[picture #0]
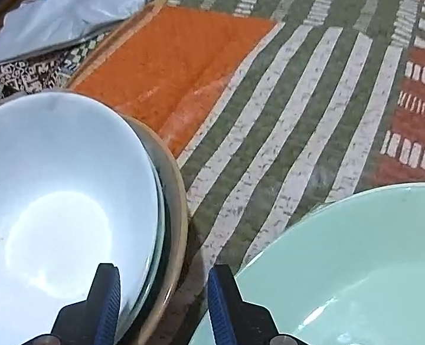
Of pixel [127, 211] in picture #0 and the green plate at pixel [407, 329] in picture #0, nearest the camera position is the green plate at pixel [407, 329] in picture #0.
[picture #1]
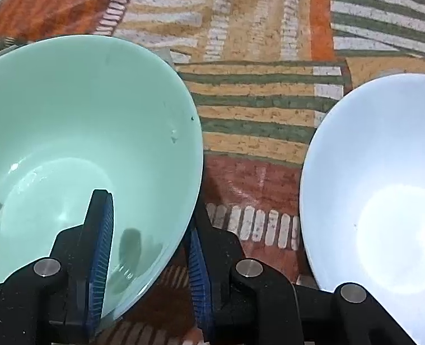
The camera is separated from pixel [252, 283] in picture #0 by 13.4 cm.
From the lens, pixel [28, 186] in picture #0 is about 18.1 cm away.
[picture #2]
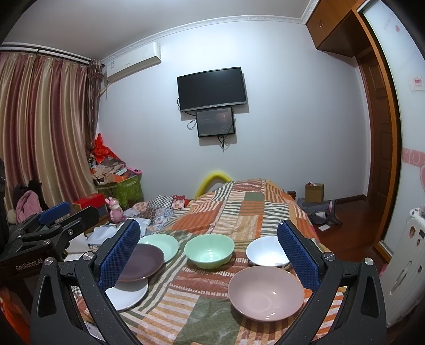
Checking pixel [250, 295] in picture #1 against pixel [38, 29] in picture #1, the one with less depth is pixel [250, 295] in picture #1.
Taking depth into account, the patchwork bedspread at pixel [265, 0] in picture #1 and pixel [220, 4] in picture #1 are 4.2 cm apart.
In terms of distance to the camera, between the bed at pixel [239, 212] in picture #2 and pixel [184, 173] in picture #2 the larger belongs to pixel [184, 173] in picture #2.
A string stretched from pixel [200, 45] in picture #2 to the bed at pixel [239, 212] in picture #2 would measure 194.3 cm.
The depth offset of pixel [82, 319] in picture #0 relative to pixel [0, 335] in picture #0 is -5.4 cm.
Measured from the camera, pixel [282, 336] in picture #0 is 7.9 cm away.
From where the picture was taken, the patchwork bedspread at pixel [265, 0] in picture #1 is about 28.7 cm away.
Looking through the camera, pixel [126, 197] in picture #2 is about 168.1 cm away.
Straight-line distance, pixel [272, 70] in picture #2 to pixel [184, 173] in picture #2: 160.9 cm.
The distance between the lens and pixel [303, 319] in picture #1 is 7.4 cm.
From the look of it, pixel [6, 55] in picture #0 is 63.3 cm from the camera.
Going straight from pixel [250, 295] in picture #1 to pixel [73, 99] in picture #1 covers 12.9 cm.
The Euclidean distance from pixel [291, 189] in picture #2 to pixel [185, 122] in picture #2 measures 145.9 cm.
